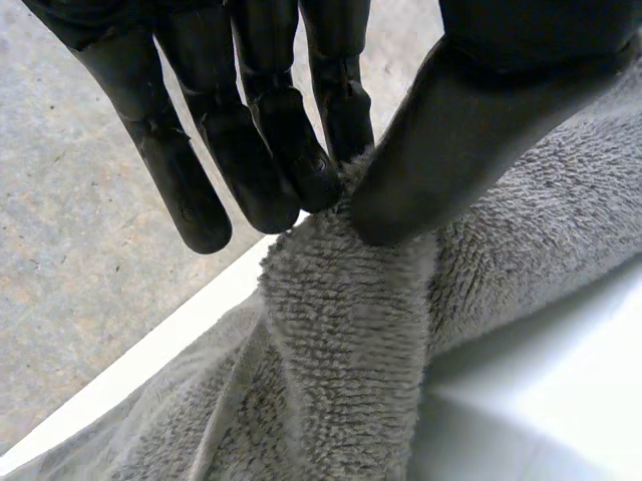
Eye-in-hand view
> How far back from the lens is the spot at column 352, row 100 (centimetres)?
Roughly 14.4 cm.
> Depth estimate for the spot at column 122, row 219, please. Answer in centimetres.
Roughly 55.6 cm.
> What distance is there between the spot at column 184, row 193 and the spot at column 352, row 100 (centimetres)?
Roughly 7.0 cm.
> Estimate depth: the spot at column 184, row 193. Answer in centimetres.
Roughly 11.8 cm.
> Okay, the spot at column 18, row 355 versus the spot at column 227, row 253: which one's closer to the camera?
The spot at column 18, row 355.
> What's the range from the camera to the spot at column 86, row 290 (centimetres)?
Roughly 53.3 cm.
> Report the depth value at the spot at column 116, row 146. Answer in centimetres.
Roughly 55.2 cm.
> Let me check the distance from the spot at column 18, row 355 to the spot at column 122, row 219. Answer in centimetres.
Roughly 21.2 cm.
